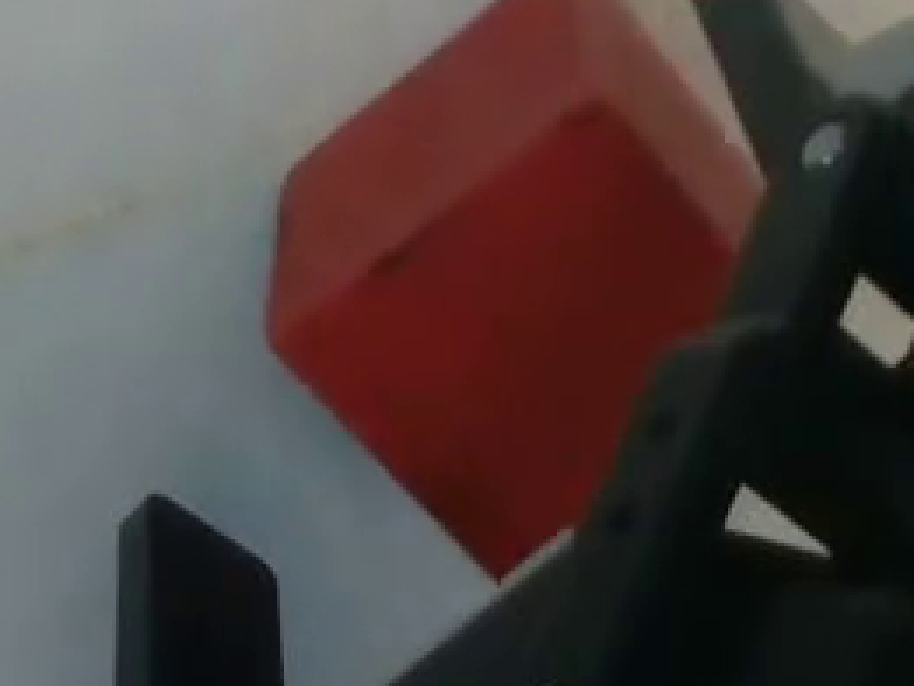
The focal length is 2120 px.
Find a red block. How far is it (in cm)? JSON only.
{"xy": [516, 292], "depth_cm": 24.3}
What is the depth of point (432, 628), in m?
0.33
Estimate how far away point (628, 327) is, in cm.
24.4
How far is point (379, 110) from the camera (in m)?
0.28
